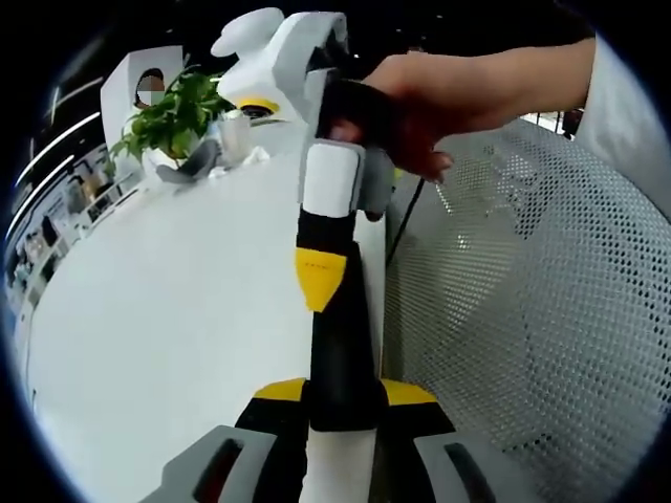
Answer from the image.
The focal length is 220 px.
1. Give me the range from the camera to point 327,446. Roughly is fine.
0.09 metres.
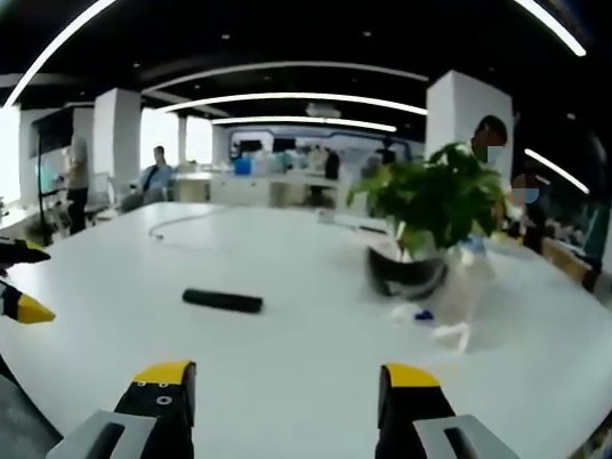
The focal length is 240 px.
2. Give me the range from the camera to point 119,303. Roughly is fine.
0.33 metres.
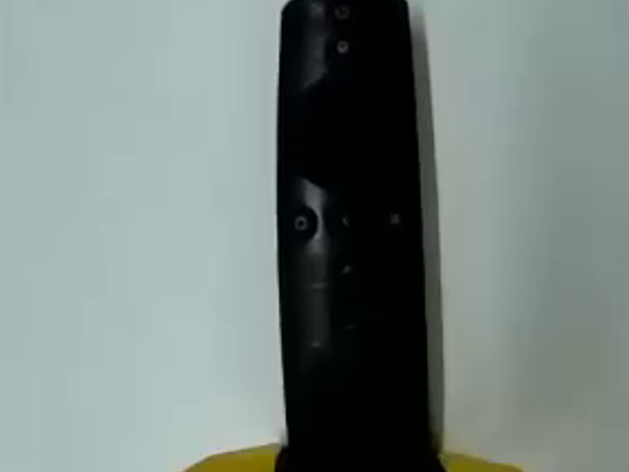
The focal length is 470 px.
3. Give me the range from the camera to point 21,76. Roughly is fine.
0.15 metres.
